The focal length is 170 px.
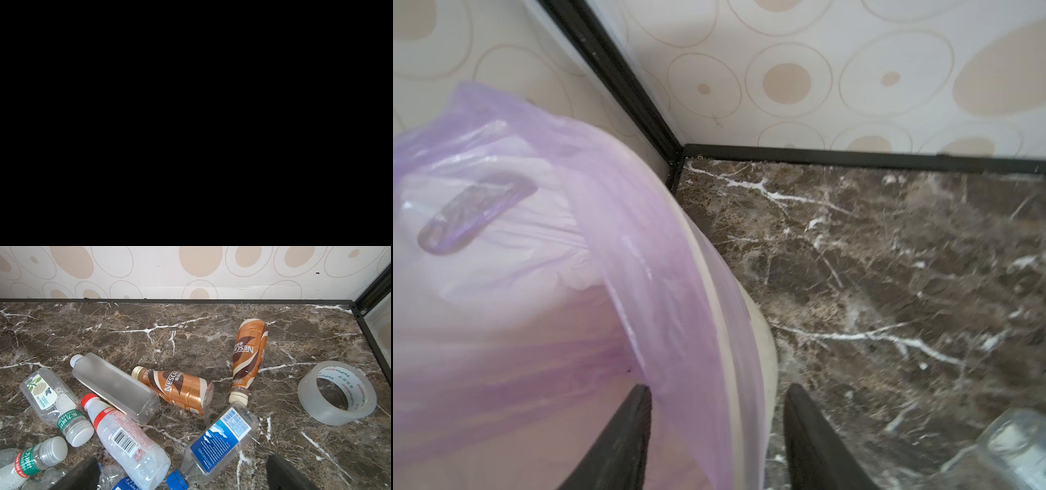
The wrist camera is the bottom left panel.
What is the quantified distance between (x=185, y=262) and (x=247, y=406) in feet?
1.16

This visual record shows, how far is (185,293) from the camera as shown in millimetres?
500

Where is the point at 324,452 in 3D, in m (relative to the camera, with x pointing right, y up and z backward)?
(0.211, -0.131, -0.303)

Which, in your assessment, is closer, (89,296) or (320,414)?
(320,414)

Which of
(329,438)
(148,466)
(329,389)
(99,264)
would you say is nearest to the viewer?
(148,466)

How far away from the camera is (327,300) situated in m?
0.49

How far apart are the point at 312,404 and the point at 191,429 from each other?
0.702 feet

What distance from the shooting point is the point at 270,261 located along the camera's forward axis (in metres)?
0.42

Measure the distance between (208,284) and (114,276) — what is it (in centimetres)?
26.3

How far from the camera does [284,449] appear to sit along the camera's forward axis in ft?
1.00

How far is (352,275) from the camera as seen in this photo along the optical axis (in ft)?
1.44

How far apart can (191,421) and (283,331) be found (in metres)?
0.29

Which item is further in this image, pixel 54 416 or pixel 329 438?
pixel 329 438

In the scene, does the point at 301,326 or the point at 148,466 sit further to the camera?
the point at 301,326

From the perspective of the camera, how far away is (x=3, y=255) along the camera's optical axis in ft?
1.38

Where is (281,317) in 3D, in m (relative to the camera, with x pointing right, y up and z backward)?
(0.209, 0.118, -0.444)

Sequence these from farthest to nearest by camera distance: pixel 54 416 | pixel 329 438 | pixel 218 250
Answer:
pixel 218 250 → pixel 329 438 → pixel 54 416

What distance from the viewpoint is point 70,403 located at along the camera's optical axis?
0.974 ft

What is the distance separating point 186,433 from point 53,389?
0.25m

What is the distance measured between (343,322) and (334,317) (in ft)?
0.07

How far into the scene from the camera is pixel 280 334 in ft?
1.38

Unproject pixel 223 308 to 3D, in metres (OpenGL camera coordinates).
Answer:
(0.072, 0.147, -0.463)

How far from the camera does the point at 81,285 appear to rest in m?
0.49
